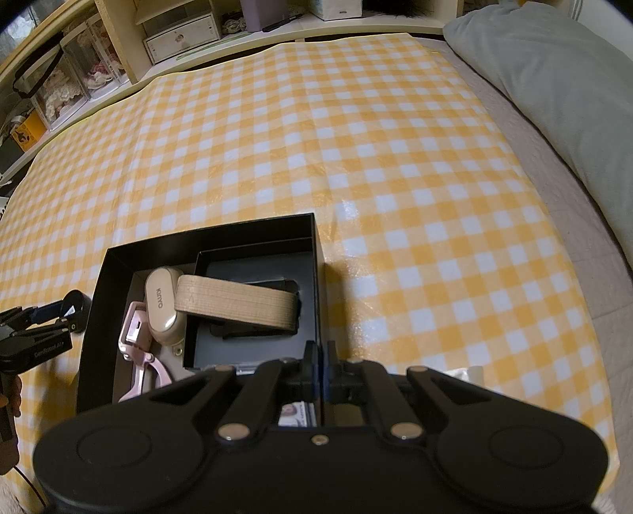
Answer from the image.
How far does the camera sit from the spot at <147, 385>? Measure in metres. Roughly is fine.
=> 0.20
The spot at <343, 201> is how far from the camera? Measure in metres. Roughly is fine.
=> 0.27
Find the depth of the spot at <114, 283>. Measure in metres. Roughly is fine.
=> 0.22
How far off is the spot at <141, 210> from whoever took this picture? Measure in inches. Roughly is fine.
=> 12
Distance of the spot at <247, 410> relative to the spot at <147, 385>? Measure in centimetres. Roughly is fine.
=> 20
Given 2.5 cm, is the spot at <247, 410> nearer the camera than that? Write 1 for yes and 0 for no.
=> 0
